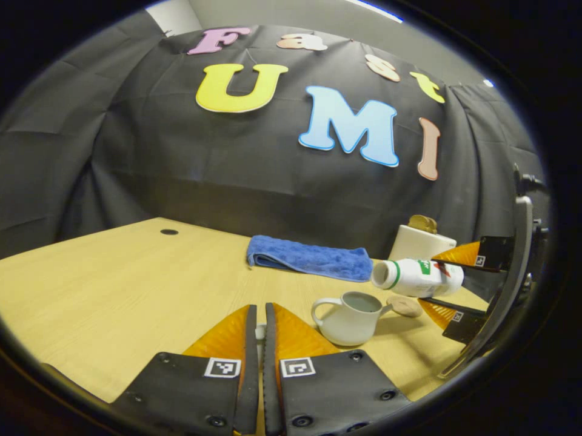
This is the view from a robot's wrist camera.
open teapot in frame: yes
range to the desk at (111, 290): 6.6 inches
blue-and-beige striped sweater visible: no
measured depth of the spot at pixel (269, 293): 12.6 inches
